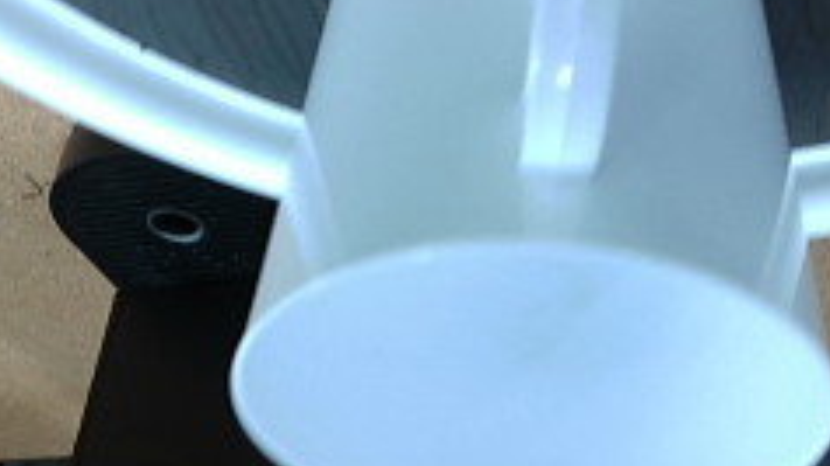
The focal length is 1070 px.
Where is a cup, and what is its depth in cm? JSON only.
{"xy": [625, 387], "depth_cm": 14.8}
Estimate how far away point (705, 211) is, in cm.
11.0
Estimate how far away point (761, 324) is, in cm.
11.1
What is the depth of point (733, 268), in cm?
10.7
